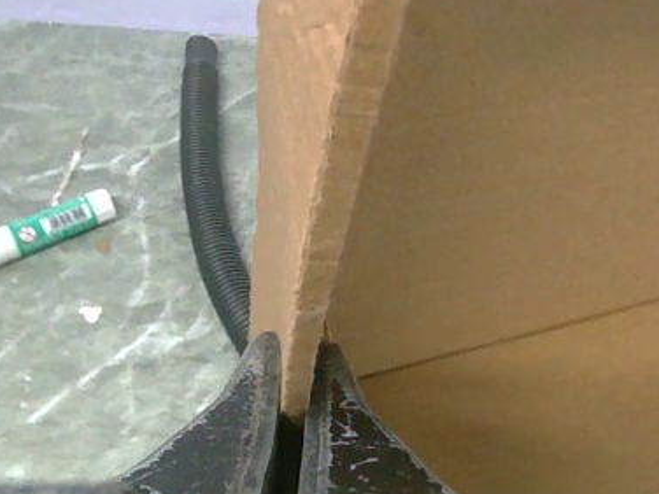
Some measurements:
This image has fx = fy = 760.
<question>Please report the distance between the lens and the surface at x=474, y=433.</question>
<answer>19 cm.</answer>
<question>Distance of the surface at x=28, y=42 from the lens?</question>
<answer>58 cm.</answer>
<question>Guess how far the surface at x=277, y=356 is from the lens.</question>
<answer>13 cm.</answer>
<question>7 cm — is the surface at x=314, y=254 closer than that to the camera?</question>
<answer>No.</answer>
